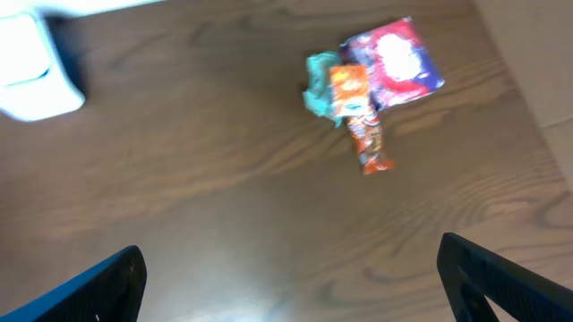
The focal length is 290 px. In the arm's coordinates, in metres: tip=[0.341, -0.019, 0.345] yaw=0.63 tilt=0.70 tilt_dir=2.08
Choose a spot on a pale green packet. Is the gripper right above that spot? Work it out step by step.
Pale green packet: pixel (317, 95)
Going straight down, the gripper lands at: (261, 244)
Gap right in the picture ~ 0.081 m
Gap up in the picture ~ 0.228 m
Picture right, in the arm's axes = (cos(yaw), sin(yaw)) = (cos(0.63), sin(0.63)) = (0.808, 0.589)
Picture up, in the arm's axes = (-sin(yaw), cos(yaw)) = (-0.589, 0.808)
Move = gap right * picture right + gap up * picture up = 0.081 * (0.808, 0.589) + 0.228 * (-0.589, 0.808) = (-0.069, 0.232) m
Goal = tip + move = (0.341, -0.019) + (-0.069, 0.232) = (0.272, 0.213) m
Distance to move = sqrt((-0.069)**2 + 0.232**2) = 0.242 m
Lined up (within 0.02 m)? 0.242 >= 0.02, so no
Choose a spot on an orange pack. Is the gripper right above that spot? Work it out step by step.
Orange pack: pixel (349, 76)
Going straight down, the gripper lands at: (261, 244)
Gap right in the picture ~ 0.122 m
Gap up in the picture ~ 0.242 m
Picture right, in the arm's axes = (cos(yaw), sin(yaw)) = (cos(0.63), sin(0.63)) = (0.808, 0.589)
Picture up, in the arm's axes = (-sin(yaw), cos(yaw)) = (-0.589, 0.808)
Move = gap right * picture right + gap up * picture up = 0.122 * (0.808, 0.589) + 0.242 * (-0.589, 0.808) = (-0.044, 0.267) m
Goal = tip + move = (0.341, -0.019) + (-0.044, 0.267) = (0.297, 0.248) m
Distance to move = sqrt((-0.044)**2 + 0.267**2) = 0.271 m
Lined up (within 0.02 m)? 0.271 >= 0.02, so no
